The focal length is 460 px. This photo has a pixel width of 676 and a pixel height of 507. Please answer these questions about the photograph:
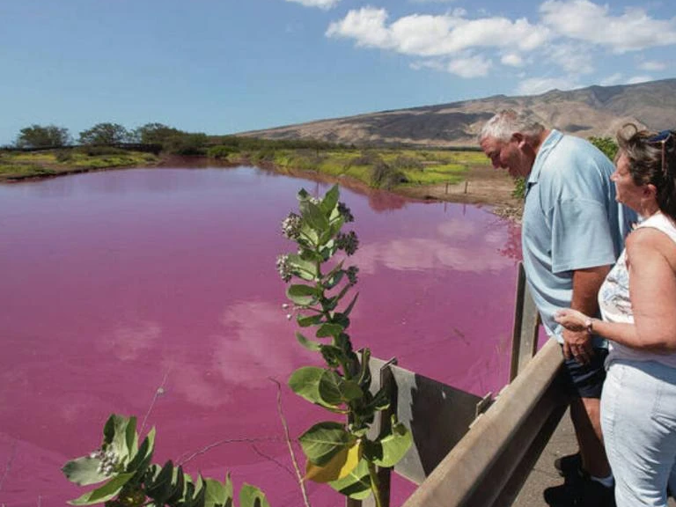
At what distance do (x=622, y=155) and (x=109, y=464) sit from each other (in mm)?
1358

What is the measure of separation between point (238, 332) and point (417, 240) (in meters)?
6.76

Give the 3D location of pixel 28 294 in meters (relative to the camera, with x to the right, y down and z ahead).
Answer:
(-5.47, 0.72, 7.86)

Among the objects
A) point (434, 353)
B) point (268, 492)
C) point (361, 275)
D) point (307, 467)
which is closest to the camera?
point (307, 467)

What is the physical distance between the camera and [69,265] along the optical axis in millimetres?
9496

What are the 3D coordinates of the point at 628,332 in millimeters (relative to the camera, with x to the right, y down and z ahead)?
(707, 192, 1140)

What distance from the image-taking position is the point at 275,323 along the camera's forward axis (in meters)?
6.73

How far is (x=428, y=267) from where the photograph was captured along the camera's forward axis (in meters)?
9.60

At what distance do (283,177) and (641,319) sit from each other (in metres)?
31.6

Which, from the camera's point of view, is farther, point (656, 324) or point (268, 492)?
point (268, 492)

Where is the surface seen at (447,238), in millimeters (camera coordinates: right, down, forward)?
(2943, -415, 12420)

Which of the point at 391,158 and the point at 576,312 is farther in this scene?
the point at 391,158

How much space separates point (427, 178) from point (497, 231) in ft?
36.0

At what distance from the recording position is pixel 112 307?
7.29 m

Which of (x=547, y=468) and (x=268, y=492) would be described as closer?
(x=547, y=468)

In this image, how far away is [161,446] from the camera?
4.27 metres

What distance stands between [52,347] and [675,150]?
6.92 metres

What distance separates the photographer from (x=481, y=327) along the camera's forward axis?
22.1 feet

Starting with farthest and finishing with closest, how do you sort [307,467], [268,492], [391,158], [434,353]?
[391,158], [434,353], [268,492], [307,467]

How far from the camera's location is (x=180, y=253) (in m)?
10.5

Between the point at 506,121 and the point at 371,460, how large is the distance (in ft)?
4.39

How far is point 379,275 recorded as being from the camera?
887 cm

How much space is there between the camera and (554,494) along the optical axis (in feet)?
5.74
